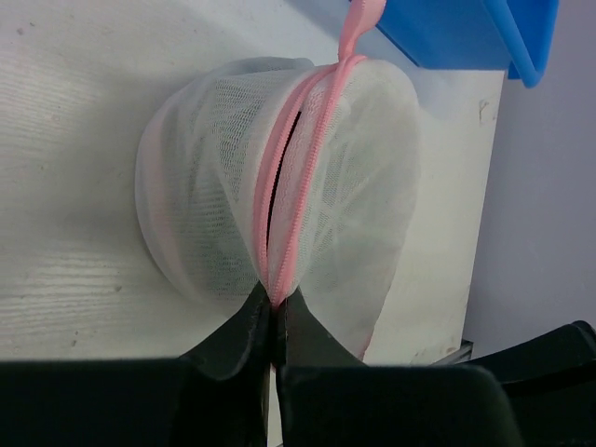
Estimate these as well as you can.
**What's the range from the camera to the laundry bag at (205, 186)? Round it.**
Approx. 16 cm.

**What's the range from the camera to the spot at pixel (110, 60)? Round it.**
Approx. 19 cm.

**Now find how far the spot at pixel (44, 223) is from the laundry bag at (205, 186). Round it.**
Approx. 9 cm.

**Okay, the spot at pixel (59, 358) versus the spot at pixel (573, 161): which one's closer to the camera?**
The spot at pixel (59, 358).

